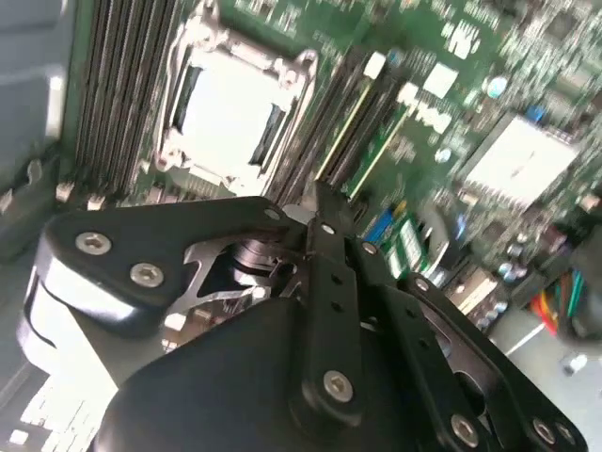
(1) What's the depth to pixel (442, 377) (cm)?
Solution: 7.9 centimeters from the camera.
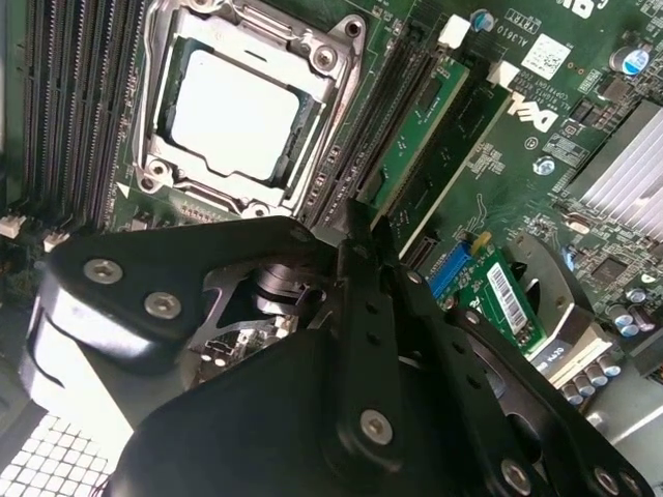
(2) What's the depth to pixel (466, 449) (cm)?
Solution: 7.0 centimeters from the camera.
